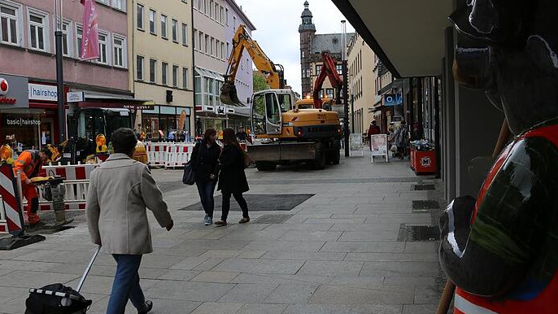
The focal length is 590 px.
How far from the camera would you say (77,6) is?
94.6 feet

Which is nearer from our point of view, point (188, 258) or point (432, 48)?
point (188, 258)

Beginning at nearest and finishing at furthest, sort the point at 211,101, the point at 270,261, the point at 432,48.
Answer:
1. the point at 270,261
2. the point at 432,48
3. the point at 211,101

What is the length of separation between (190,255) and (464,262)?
6.34 meters

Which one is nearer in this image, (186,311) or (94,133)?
(186,311)

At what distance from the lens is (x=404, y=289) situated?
565cm

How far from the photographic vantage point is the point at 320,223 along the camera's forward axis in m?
9.75

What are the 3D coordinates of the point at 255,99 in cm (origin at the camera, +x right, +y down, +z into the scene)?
(-94, -226, 2336)

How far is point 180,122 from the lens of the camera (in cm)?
3434

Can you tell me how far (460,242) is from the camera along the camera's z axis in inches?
65.7

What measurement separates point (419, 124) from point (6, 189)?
583 inches

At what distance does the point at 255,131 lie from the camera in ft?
77.0

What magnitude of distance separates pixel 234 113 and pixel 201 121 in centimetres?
786

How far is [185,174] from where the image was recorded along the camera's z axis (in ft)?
33.5

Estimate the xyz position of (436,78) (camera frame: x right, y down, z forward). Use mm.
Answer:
(4297, -2144, 16284)

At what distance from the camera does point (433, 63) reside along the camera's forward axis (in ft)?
43.5

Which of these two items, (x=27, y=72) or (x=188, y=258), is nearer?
(x=188, y=258)

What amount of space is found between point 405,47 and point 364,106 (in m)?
58.1

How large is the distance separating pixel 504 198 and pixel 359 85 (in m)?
71.5

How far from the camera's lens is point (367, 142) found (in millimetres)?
48136

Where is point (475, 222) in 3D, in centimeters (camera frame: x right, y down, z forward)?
(53, 18, 161)

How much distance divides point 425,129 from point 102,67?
1707 centimetres

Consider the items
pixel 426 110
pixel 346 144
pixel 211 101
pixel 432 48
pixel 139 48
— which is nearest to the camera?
pixel 432 48
